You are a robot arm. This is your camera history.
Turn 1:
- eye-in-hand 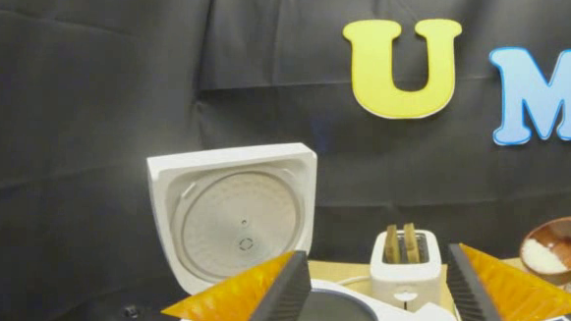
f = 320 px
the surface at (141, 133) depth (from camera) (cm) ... 84.6
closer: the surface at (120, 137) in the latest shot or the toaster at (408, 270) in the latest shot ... toaster at (408, 270) in the latest shot
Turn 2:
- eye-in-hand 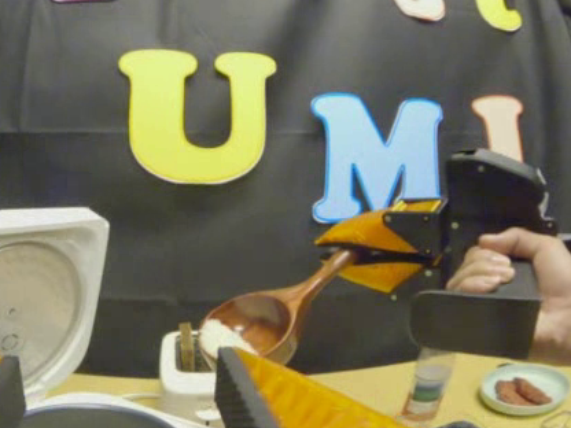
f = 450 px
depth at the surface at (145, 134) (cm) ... 86.5
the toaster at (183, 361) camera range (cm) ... 61.8
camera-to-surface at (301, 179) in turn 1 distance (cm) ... 49.1
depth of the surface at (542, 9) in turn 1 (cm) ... 58.3
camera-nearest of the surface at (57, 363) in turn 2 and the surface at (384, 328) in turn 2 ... surface at (57, 363) in turn 2
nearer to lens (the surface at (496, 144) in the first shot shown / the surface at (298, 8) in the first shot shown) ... surface at (496, 144) in the first shot shown
